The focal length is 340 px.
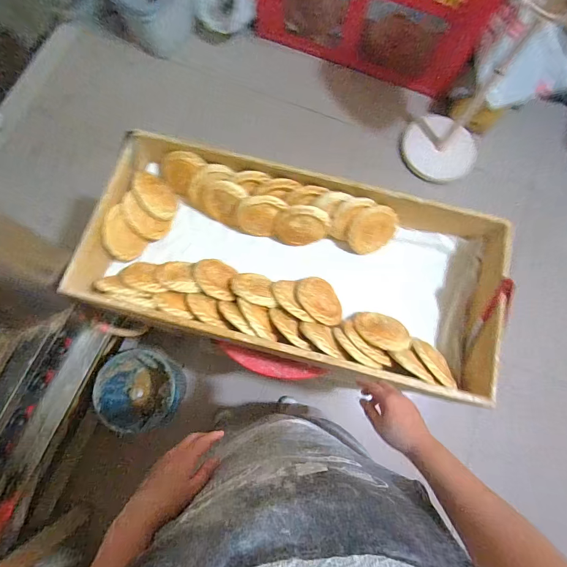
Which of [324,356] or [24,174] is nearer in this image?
[324,356]

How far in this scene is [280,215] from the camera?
81.8 cm

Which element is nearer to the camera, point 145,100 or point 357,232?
point 357,232

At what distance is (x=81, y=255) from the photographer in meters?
0.72

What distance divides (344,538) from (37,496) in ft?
4.40

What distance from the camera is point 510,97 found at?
1484mm

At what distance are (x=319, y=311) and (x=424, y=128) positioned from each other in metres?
1.32

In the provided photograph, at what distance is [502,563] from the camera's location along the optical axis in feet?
1.15

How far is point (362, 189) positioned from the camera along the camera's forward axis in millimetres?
809

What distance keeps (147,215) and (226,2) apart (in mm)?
1457

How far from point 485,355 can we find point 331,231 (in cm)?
43.4

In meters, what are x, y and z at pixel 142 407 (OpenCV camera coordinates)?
(-0.528, 0.464, 1.280)

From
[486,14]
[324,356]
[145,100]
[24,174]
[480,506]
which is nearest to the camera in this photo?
[480,506]

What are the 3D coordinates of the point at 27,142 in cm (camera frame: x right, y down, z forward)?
(-120.8, -66.3, 161.2)

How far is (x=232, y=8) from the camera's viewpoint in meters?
1.67

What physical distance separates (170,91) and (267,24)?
0.64 metres

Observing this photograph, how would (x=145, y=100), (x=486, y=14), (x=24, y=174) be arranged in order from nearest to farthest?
(x=486, y=14), (x=24, y=174), (x=145, y=100)

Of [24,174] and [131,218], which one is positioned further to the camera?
[24,174]

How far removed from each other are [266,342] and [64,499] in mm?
983

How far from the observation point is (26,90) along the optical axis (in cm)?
165.0

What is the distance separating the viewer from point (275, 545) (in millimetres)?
202

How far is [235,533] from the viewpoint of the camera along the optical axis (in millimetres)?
209

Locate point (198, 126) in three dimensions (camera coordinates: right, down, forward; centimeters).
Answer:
(-50.2, -93.0, 202.6)
